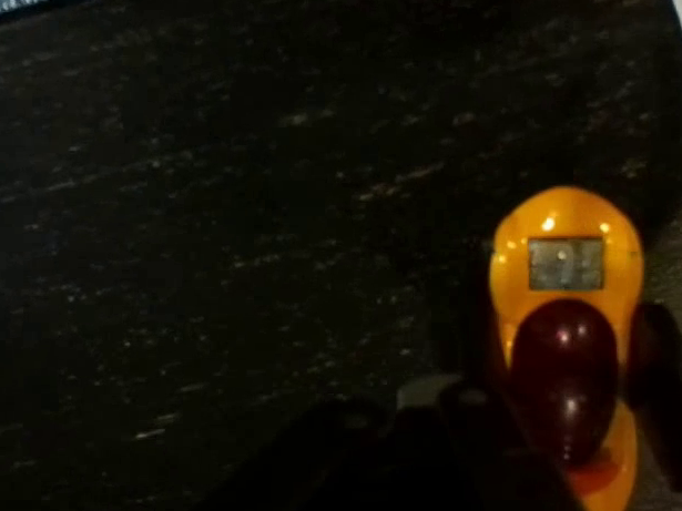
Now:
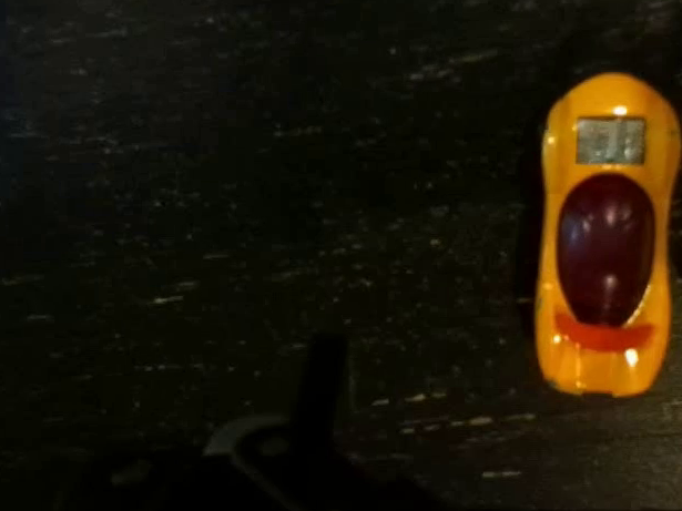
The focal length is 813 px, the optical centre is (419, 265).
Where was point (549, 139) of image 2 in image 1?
[499, 258]
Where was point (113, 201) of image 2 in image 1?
[83, 345]
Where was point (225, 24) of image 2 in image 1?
[171, 166]
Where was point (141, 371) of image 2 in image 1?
[133, 505]
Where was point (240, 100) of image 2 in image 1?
[195, 237]
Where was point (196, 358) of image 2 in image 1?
[186, 486]
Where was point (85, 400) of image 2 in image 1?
out of view
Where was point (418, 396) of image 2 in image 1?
hidden
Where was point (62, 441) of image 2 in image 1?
out of view
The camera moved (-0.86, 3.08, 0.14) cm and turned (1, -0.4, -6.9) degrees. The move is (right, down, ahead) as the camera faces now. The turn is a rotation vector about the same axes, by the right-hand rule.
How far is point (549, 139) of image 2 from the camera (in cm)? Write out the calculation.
Same point in image 1: (499, 258)
Lens distortion: small
With the camera's turn undone = (499, 258) rotated by (-1, 0.4, 6.9) degrees = (504, 282)
Disparity in y = 282 - 139 = 143 px
Pixels from centre = 282 - 265 = 17 px
Depth = (focal length * move down - pixels from centre * move ahead) / disparity = (813 * 3.08 - 17 * 0.14) / 143 = (2504.04 - 2.38) / 143 = 2501.66 / 143 = 17.5 cm
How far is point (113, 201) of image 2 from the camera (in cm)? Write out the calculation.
Same point in image 1: (83, 345)
Lens distortion: small
With the camera's turn undone = (83, 345) rotated by (-1, 0.4, 6.9) degrees = (81, 318)
Disparity in y = 318 - 201 = 117 px
Pixels from centre = 318 - 265 = 53 px
Depth = (focal length * move down - pixels from centre * move ahead) / disparity = (813 * 3.08 - 53 * 0.14) / 117 = (2504.04 - 7.42) / 117 = 2496.62 / 117 = 21.3 cm
